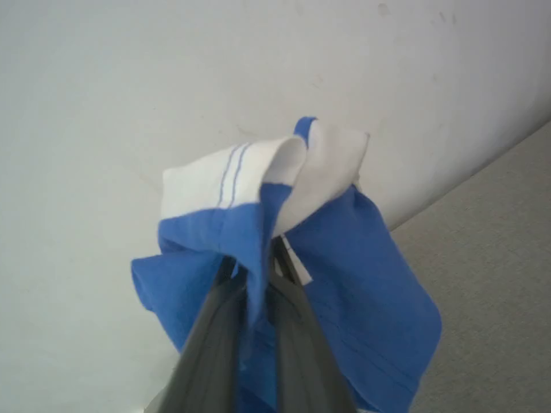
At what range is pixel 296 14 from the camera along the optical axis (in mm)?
255

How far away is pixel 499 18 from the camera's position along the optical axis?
33.8 cm

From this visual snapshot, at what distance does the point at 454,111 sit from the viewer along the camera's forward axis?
16.43 inches

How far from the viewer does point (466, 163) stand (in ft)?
1.690

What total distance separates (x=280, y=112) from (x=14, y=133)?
0.255 m

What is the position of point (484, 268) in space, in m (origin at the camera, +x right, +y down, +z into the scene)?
(0.244, 0.072, 0.330)

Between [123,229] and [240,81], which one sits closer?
[240,81]

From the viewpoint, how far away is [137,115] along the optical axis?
261mm

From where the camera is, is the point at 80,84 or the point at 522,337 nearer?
the point at 80,84

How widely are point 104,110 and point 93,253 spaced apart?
0.192 meters

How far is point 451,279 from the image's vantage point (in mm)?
338

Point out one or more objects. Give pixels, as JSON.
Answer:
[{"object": "garment", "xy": [359, 297]}]

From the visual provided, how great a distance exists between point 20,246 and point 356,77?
42.9 cm

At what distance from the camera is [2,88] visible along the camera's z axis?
0.210 meters

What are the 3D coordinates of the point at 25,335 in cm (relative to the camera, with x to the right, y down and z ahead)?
(-36.7, 19.0, 39.2)

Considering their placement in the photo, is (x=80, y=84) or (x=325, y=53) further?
(x=325, y=53)

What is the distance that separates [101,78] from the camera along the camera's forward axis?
9.14 inches

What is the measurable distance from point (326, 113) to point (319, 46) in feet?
0.255
